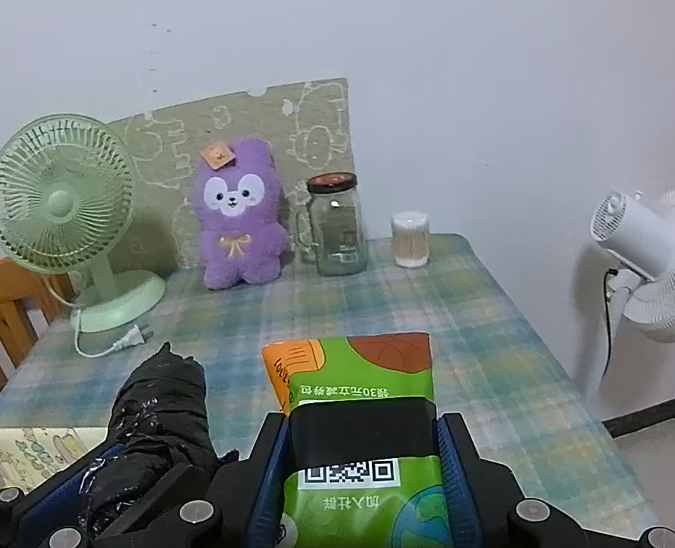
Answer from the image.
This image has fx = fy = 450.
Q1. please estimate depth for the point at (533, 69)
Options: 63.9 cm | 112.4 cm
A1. 63.9 cm

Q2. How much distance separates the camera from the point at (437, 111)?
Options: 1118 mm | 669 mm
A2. 669 mm

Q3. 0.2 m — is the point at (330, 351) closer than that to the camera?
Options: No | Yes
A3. Yes

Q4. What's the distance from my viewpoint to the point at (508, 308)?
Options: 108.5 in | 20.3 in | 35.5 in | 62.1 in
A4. 20.3 in

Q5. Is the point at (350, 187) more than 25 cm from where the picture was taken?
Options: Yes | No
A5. Yes

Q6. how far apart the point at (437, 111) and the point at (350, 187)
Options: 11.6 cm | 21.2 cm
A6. 21.2 cm

